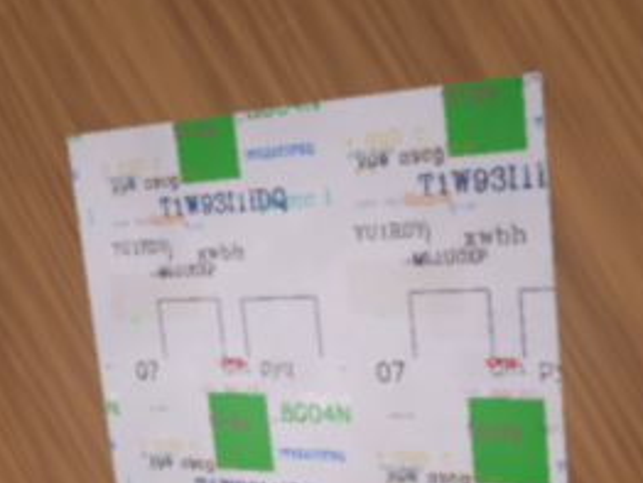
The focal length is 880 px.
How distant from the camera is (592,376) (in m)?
0.283

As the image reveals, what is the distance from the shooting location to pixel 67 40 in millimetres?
398

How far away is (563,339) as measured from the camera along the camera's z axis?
0.288m

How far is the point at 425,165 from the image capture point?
0.312 m
